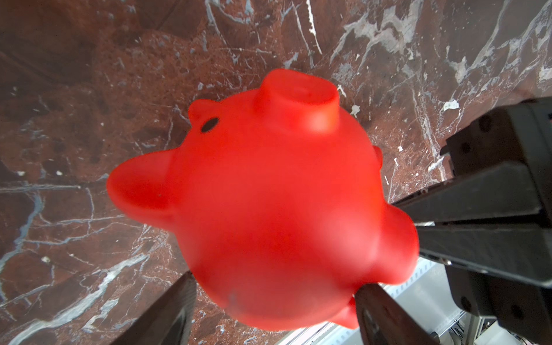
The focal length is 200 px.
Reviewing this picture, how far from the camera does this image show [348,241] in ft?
0.22

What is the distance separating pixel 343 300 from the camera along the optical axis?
74mm

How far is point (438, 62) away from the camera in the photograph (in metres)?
0.19

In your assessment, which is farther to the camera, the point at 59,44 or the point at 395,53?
the point at 395,53

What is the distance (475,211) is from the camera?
85mm

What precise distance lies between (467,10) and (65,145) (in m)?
0.32

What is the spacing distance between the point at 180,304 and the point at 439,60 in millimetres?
267

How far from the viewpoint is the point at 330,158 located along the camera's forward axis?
6.6 cm

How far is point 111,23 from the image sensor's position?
97 millimetres

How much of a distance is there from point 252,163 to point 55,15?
11.8 cm

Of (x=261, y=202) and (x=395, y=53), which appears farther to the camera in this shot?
(x=395, y=53)

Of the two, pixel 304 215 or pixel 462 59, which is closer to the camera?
pixel 304 215

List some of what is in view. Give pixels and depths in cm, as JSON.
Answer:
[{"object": "red pig", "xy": [277, 194], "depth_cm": 6.2}]

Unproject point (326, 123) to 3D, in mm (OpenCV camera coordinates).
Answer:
(17, -15, 65)

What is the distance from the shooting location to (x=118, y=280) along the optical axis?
0.15 meters

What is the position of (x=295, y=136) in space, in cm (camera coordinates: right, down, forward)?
(0.6, -1.1, 6.4)

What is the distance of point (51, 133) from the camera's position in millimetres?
105

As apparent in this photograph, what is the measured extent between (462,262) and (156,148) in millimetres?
170
